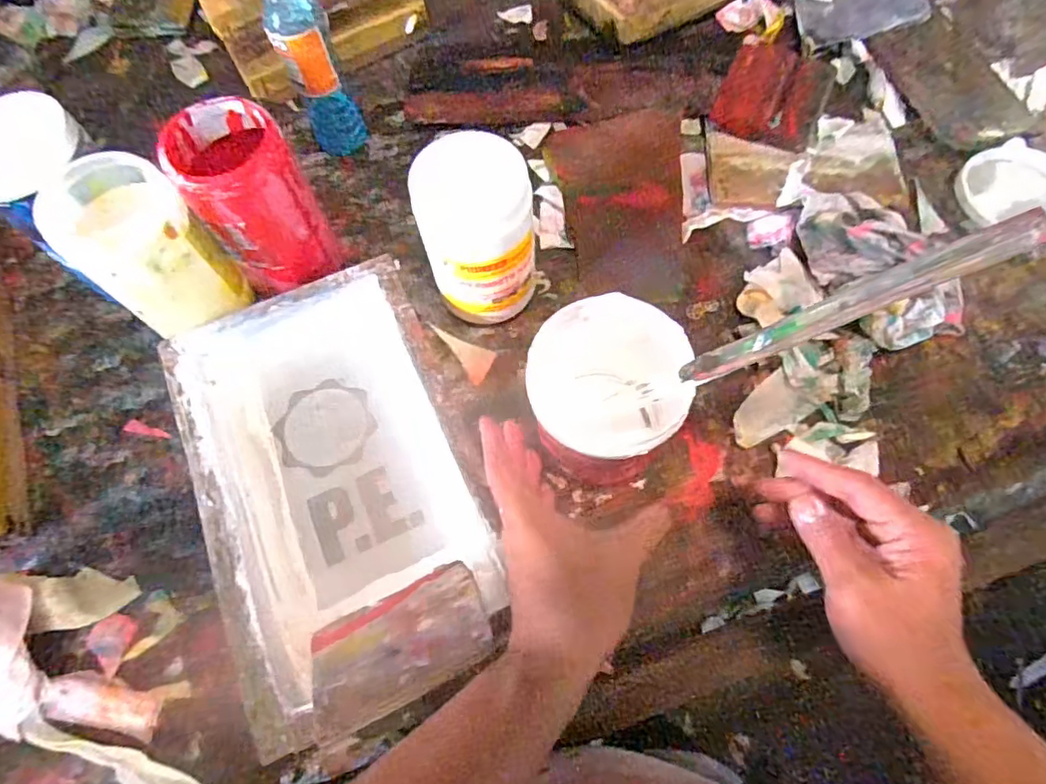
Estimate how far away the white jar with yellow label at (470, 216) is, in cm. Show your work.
Endpoints: (452, 132), (501, 323)
True span: about 17.1 cm
Apparent span = sqrt((501 - 452)^2 + (323 - 132)^2) = 197 px
Focal length: about 590 px
Depth = focal length * true span / apparent span = 590 * 17.1 / 197 = 51.2 cm
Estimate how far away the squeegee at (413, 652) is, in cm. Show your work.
Endpoints: (312, 694), (483, 603)
True span: about 13.5 cm
Apparent span = sqrt((483 - 312)^2 + (694 - 603)^2) = 194 px
Depth = focal length * true span / apparent span = 590 * 13.5 / 194 = 41.1 cm
